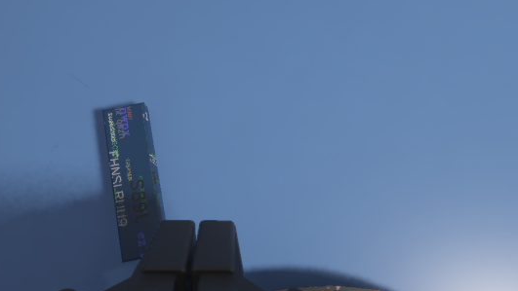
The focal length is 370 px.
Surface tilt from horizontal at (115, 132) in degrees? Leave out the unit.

0

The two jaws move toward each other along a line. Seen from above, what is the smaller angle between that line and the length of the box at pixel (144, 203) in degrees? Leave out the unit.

78

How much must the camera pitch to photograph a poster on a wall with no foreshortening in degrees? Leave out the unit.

77

